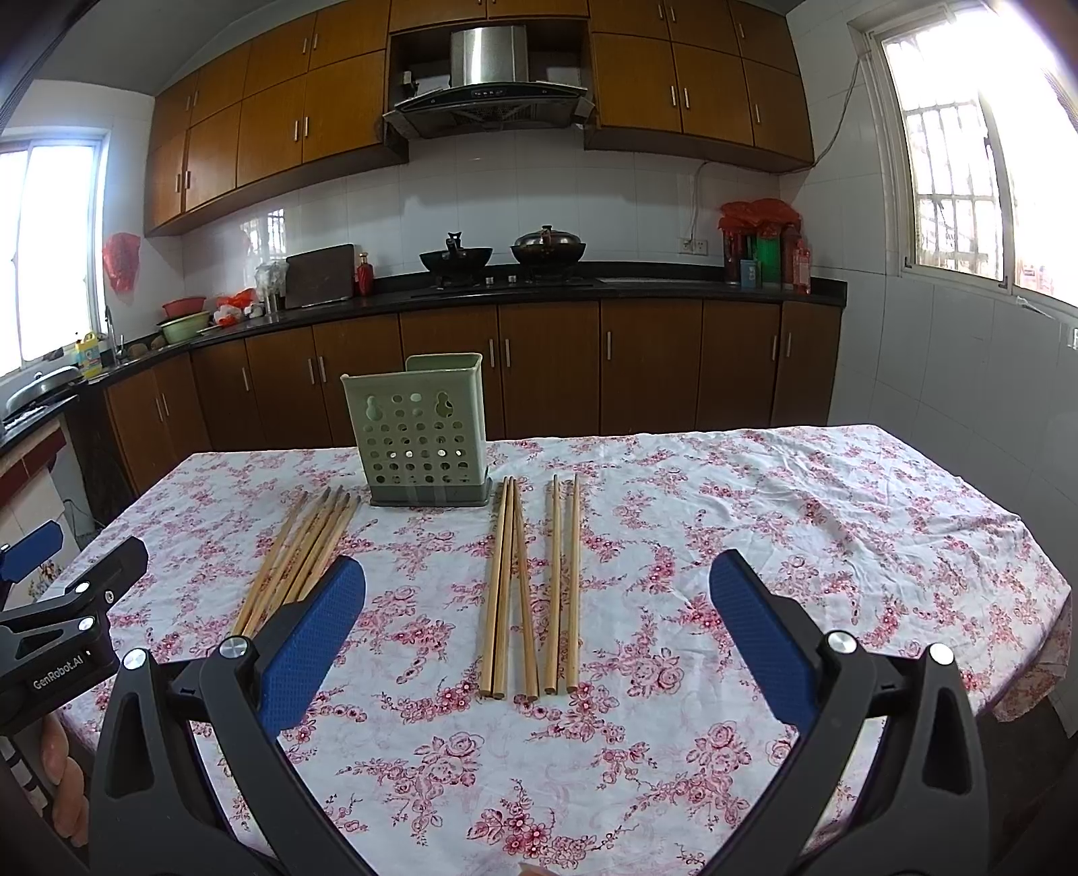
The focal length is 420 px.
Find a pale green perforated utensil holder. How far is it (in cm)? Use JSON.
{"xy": [417, 421], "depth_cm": 37.2}
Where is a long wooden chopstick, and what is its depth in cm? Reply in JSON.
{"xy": [556, 494], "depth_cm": 41.0}
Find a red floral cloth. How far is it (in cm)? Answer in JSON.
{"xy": [634, 773], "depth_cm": 15.9}
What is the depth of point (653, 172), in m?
1.729
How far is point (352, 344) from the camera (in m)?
1.471
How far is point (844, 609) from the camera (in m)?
0.233
